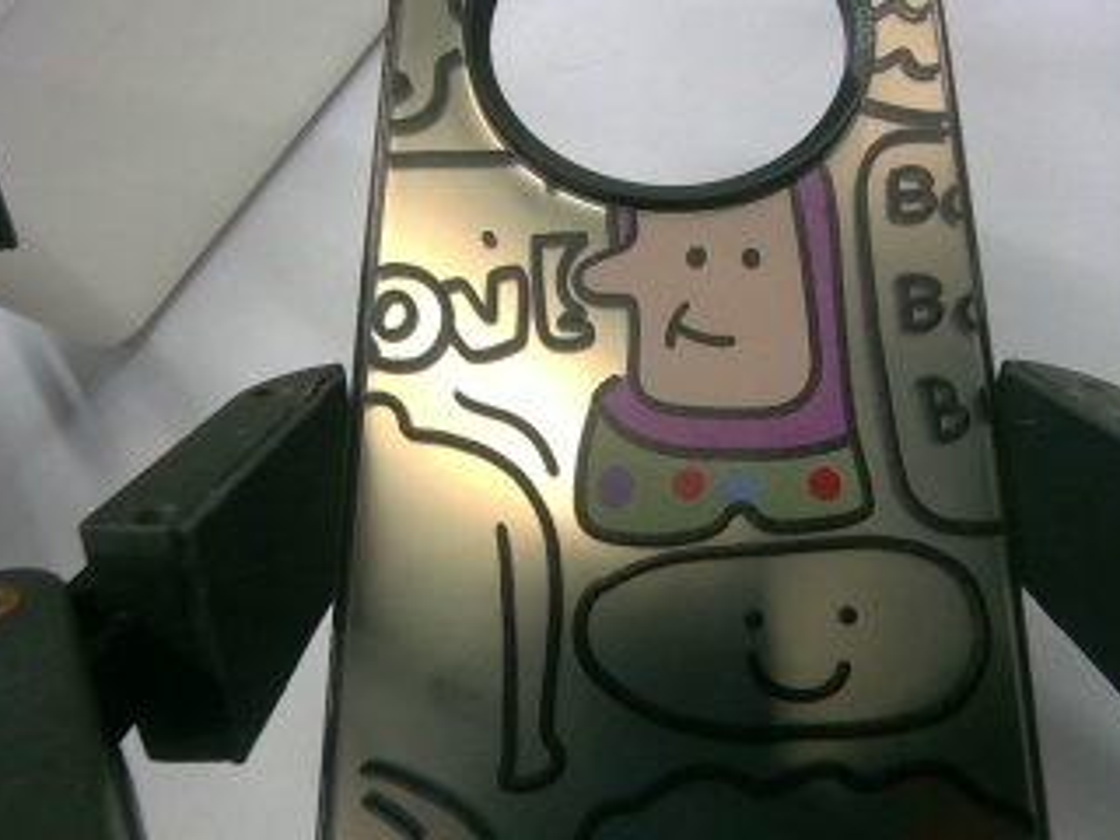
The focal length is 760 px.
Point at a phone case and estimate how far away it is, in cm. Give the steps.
Pixel: (680, 635)
Endpoints: (362, 420), (988, 420)
Apparent size = 988 - 362 = 626 px
Actual size ≈ 6.8 cm
Depth = focal length * actual size / apparent size = 760 * 6.8 / 626 = 8.3 cm
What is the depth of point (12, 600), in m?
0.06
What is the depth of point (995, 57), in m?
0.17
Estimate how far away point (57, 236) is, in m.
0.25
